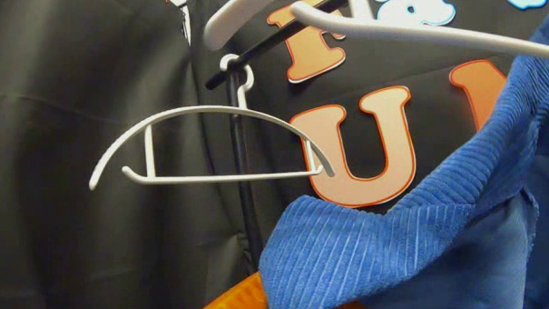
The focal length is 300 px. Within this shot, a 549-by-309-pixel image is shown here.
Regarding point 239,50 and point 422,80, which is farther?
point 239,50

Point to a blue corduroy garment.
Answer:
[433, 231]

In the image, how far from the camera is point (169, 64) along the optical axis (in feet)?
2.64

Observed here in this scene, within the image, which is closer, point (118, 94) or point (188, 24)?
point (118, 94)

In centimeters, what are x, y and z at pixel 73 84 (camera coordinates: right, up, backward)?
(-41.3, 14.9, -47.5)

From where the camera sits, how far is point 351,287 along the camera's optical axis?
0.10 m

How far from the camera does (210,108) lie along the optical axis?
0.31 metres

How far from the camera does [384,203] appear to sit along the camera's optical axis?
0.70 metres

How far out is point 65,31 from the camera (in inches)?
17.64

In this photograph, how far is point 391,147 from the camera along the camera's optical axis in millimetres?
686

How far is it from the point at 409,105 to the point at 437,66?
0.14 metres

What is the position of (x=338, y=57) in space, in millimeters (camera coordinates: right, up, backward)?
(170, 291, -721)

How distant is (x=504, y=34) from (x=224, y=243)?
103.8 cm

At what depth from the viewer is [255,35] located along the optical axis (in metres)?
0.81

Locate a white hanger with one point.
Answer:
(433, 4)

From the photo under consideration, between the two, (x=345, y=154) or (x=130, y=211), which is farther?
(x=345, y=154)

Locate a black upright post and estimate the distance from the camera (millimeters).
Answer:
(248, 213), 361 millimeters

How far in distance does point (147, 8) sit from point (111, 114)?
439mm

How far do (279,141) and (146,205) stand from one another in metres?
0.44

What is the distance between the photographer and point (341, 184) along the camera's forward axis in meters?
0.74
